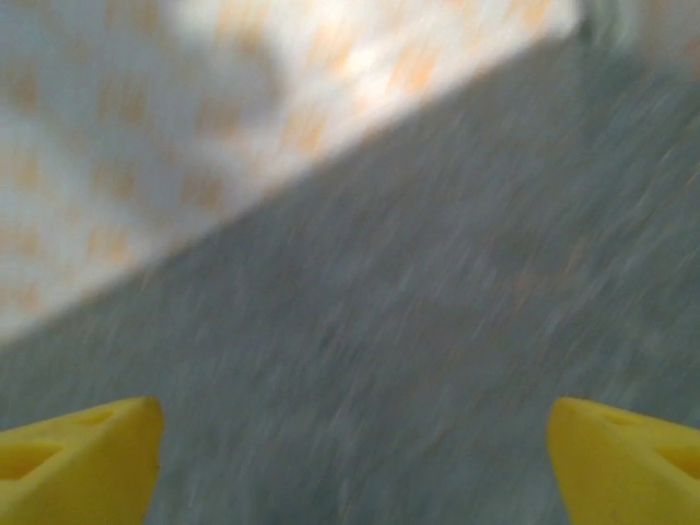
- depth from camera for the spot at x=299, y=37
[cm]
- Roughly 43.2 cm from the viewpoint.
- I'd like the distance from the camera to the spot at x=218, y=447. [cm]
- Depth: 30.7 cm.
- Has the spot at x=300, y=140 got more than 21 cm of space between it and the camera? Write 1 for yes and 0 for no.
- 1
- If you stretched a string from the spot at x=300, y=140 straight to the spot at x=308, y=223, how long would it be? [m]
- Straight line: 0.124 m.
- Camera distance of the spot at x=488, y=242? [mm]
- Roughly 322 mm from the viewpoint.
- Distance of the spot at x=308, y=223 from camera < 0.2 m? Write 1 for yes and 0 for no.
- 0
